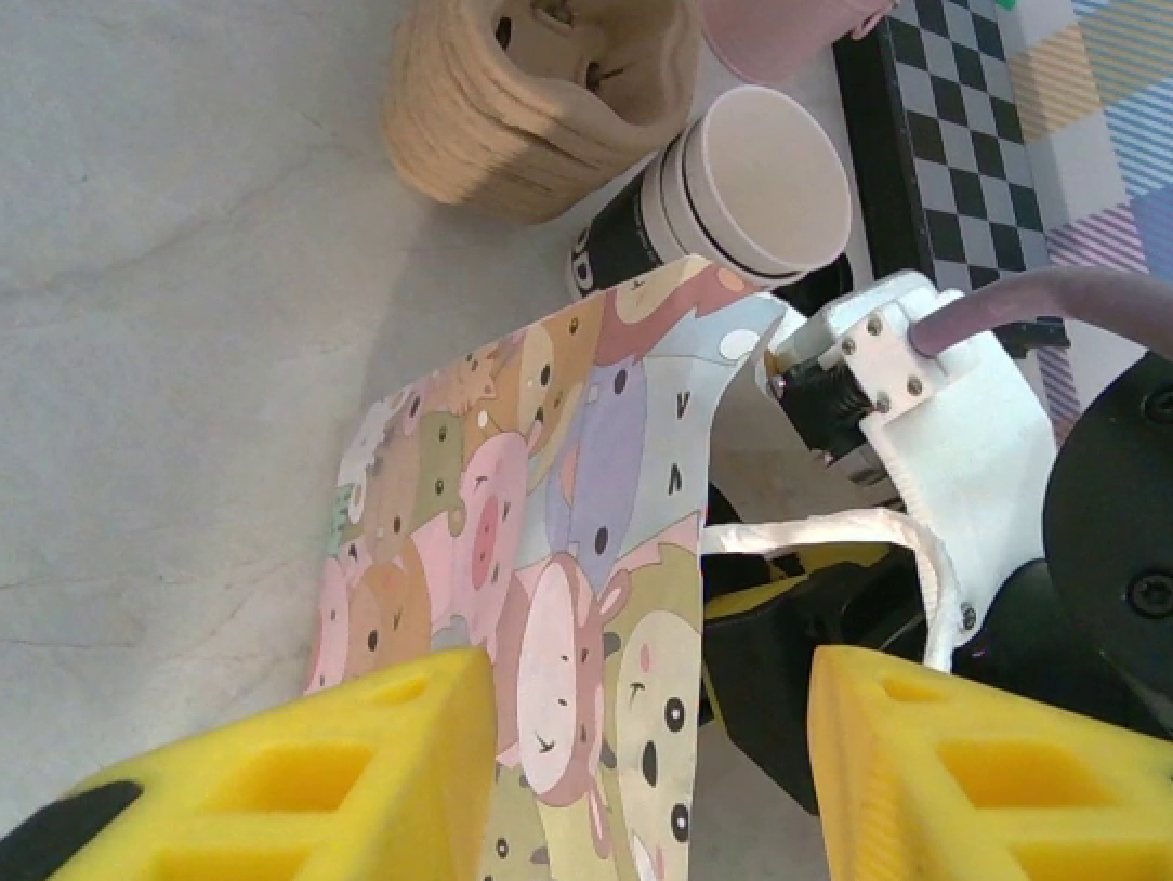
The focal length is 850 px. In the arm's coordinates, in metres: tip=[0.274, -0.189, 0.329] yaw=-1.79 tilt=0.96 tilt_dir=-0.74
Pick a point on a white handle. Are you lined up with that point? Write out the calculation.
White handle: pixel (862, 524)
Where the gripper would land if lowered vertically: (189, 675)
Error right in the picture ≈ 0.085 m
Error up in the picture ≈ 0.031 m
Picture right, in the arm's axes = (cos(yaw), sin(yaw)) = (cos(-1.79), sin(-1.79)) = (-0.217, -0.976)
Picture up, in the arm's axes = (-sin(yaw), cos(yaw)) = (0.976, -0.217)
Move = error right · picture right + error up · picture up = 0.085 · (-0.217, -0.976) + 0.031 · (0.976, -0.217) = (0.012, -0.090) m
New position = tip + move = (0.274, -0.189) + (0.012, -0.090) = (0.286, -0.279) m
Distance to move = √(0.012² + (-0.090)²) = 0.091 m
Lined up (within 0.02 m)? 0.091 ≥ 0.02, so no
